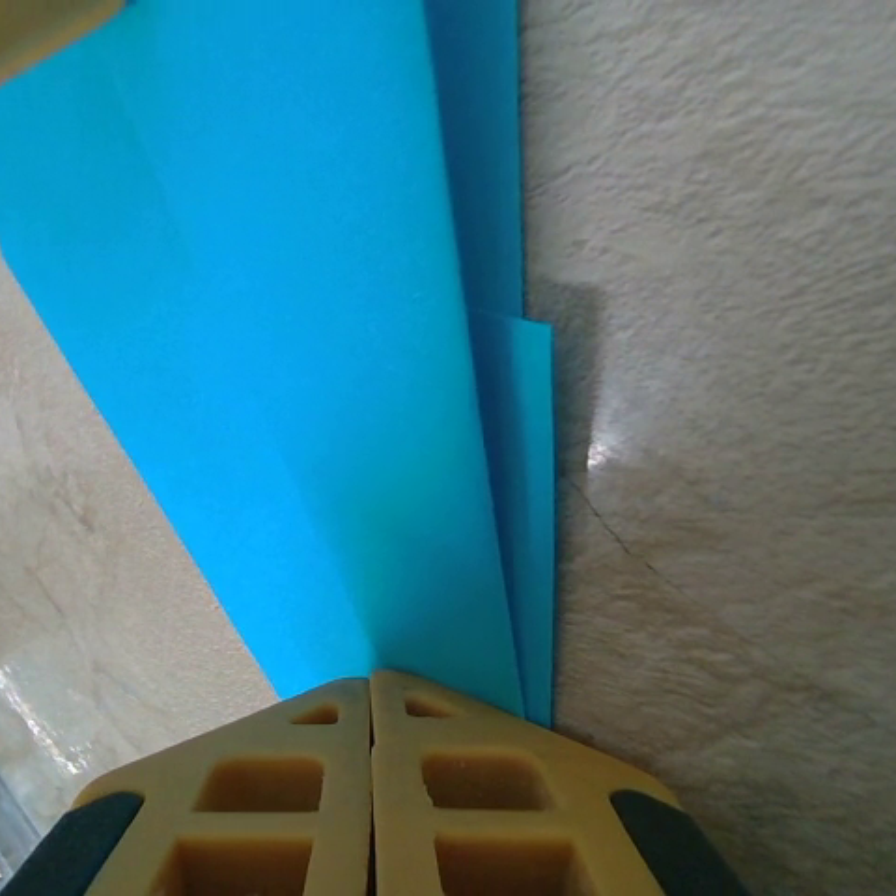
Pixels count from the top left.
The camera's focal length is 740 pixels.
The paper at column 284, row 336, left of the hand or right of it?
left
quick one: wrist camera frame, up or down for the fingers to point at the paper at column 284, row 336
up
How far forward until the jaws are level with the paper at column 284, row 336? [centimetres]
0.8 centimetres
